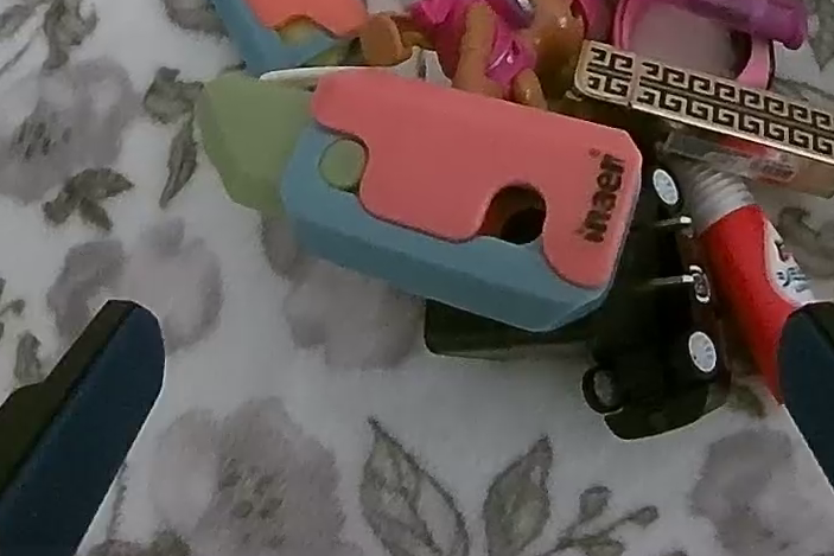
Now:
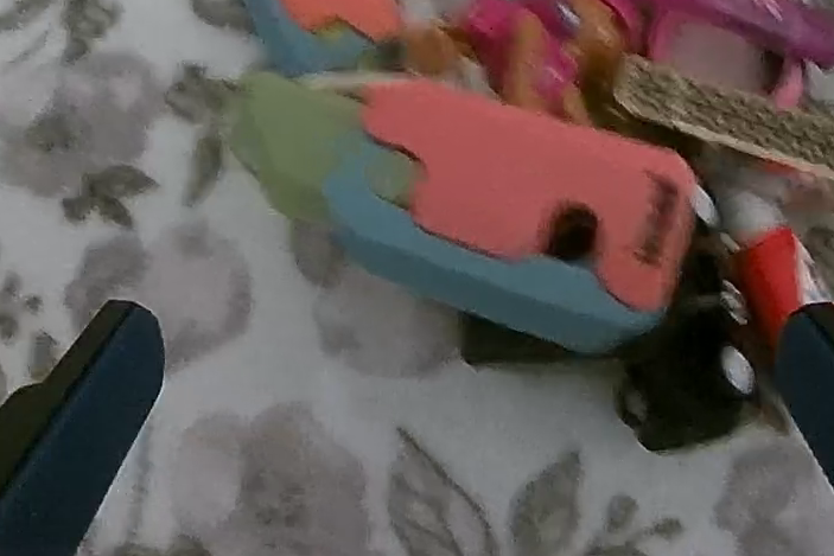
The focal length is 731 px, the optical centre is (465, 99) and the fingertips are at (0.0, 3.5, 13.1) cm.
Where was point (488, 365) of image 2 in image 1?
[454, 354]
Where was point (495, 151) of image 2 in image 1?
[442, 135]
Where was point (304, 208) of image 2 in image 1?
[265, 201]
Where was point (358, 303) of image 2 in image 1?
[326, 296]
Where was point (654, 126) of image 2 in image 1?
[611, 108]
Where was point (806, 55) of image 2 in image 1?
[770, 34]
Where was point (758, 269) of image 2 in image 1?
[726, 251]
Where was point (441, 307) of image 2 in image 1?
[404, 296]
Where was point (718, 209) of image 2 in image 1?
[680, 190]
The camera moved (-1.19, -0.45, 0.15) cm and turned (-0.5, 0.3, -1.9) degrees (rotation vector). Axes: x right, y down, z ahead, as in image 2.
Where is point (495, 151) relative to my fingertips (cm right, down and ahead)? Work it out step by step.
Same point in image 1: (442, 135)
Lens distortion: small
Without the rotation = (442, 135) rotated by (0.5, -0.3, 1.9) degrees = (437, 128)
Parallax in x = 437 − 495 = -58 px
Pixels from centre = 437 − 465 = -28 px
Depth = (focal length × move right − pixels from centre × move ahead) ÷ parallax = (731 × (-1.19) − (-28) × 0.15) ÷ (-58) = (-869.89 − (-4.2)) ÷ (-58) = -865.69 ÷ (-58) = 14.9 cm
Right of the camera = (x − centre x) × depth ÷ focal length = (495 − 465) × 14.9 ÷ 731 = 0.6 cm
Down from the camera = (y − centre y) × depth ÷ focal length = (151 − 99) × 14.9 ÷ 731 = 1.1 cm
Offset = (right, down, depth) − fingertips = (0.6, 1.1, 14.9) − (0.0, 3.5, 13.1) = (0.6, -2.4, 1.8) cm
Between the fingers? no
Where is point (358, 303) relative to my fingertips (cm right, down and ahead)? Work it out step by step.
Same point in image 1: (326, 296)
Lens distortion: small
Without the rotation = (326, 296) rotated by (0.5, -0.3, 1.9) degrees = (316, 285)
Parallax in x = 316 − 358 = -42 px
Pixels from centre = 316 − 465 = -149 px
Depth = (focal length × move right − pixels from centre × move ahead) ÷ parallax = (731 × (-1.19) − (-149) × 0.15) ÷ (-42) = (-869.89 − (-22.35)) ÷ (-42) = -847.54 ÷ (-42) = 20.2 cm
Right of the camera ≈ -3.1 cm
Down from the camera ≈ 5.8 cm
Offset = (right, down, depth) − fingertips = (-3.1, 5.8, 20.2) − (0.0, 3.5, 13.1) = (-3.1, 2.3, 7.1) cm
Between the fingers? no
